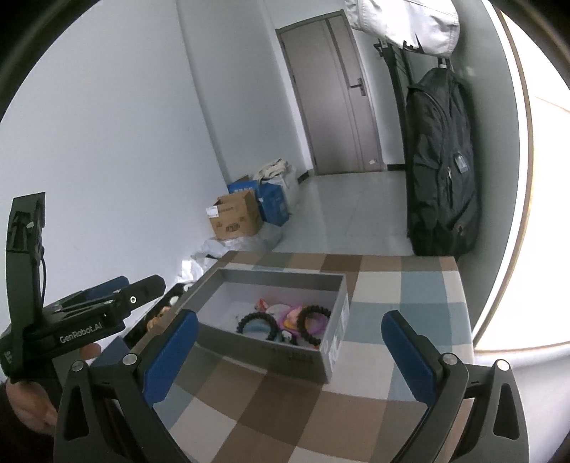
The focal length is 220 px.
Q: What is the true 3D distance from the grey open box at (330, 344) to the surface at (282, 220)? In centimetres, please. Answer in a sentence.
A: The distance from the grey open box at (330, 344) to the surface at (282, 220) is 139.4 cm.
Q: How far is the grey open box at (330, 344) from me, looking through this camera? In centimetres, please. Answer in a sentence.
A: By my estimate, the grey open box at (330, 344) is 17.5 cm from the camera.
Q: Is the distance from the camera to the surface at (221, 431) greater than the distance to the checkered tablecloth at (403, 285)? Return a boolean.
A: False
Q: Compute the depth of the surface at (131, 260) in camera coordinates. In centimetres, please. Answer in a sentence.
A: The range from the camera to the surface at (131, 260) is 86.8 cm.
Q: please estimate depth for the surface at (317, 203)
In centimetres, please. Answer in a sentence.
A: The distance from the camera to the surface at (317, 203) comes out to 178.8 cm.
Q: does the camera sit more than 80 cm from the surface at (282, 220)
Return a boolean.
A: True
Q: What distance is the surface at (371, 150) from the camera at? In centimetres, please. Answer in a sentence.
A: The distance between the lens and the surface at (371, 150) is 212.6 cm.
